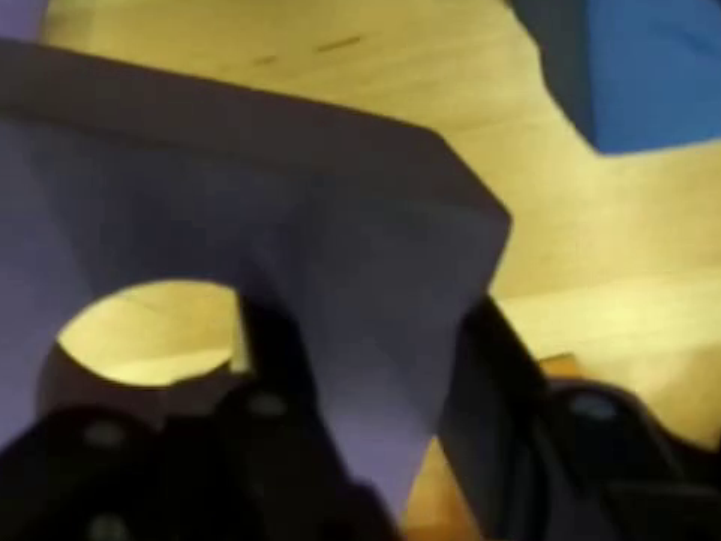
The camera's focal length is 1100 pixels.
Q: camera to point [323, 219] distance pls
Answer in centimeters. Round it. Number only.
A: 15
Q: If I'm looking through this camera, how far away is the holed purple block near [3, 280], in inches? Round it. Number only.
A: 6
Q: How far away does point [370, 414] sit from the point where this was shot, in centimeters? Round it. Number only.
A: 16
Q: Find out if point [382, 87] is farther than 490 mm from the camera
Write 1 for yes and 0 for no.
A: 0
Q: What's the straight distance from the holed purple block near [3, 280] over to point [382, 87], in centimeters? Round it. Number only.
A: 15
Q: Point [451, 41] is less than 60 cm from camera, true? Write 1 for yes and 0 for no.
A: 1
